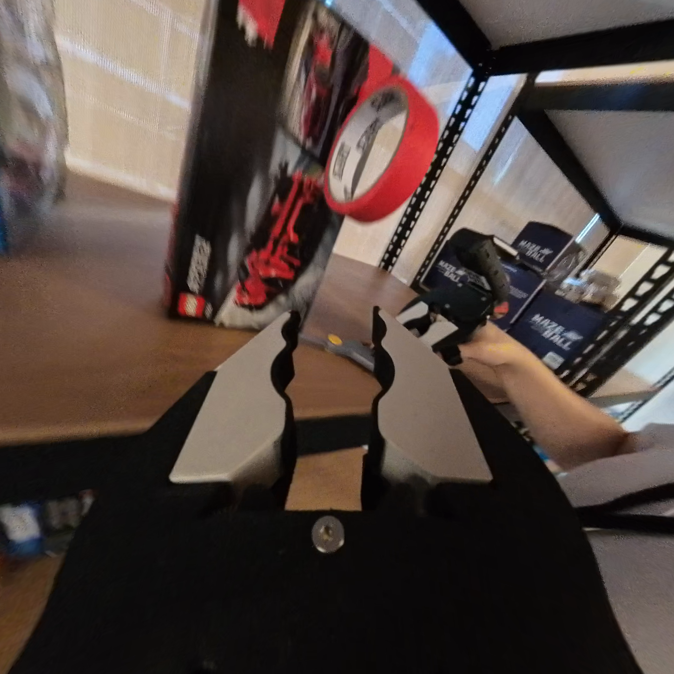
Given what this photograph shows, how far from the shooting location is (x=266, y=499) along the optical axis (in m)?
0.059

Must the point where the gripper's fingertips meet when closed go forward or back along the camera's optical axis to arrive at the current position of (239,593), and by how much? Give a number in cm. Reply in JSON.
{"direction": "back", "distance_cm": 10.9}

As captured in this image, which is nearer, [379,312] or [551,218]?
[379,312]

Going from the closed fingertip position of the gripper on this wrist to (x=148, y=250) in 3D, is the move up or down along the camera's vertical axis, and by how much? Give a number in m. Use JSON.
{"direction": "up", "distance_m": 0.099}

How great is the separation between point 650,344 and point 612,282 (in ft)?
4.060

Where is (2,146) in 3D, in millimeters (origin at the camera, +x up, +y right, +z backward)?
(148, -260, -220)

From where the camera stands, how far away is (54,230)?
313 mm

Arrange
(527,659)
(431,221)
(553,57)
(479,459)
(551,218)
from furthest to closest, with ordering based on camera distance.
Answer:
(551,218) > (431,221) > (553,57) > (479,459) > (527,659)

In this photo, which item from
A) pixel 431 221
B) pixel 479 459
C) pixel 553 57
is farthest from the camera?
pixel 431 221

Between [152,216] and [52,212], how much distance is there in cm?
15.0

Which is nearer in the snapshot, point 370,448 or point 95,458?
point 370,448

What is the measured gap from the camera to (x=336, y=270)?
68.5cm

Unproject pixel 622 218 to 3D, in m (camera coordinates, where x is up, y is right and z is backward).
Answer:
(0.584, 1.405, -1.391)

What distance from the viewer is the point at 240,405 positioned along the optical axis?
3.19 inches

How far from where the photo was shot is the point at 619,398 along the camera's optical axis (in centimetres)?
86.9

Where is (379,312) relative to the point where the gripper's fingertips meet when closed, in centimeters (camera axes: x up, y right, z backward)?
(-0.3, 2.0, 2.4)

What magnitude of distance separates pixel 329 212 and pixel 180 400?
238 millimetres

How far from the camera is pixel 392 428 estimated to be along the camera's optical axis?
7.3cm

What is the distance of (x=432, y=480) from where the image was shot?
62mm

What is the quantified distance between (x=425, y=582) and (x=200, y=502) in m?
0.045

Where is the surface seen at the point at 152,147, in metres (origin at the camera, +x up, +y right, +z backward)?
(0.367, -0.358, -0.548)

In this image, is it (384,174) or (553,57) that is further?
(553,57)

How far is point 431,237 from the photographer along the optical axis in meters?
0.965

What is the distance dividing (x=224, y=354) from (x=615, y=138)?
1.213 metres

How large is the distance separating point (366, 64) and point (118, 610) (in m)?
0.316

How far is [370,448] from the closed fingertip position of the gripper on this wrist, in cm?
8.7

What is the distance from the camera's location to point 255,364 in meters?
0.096
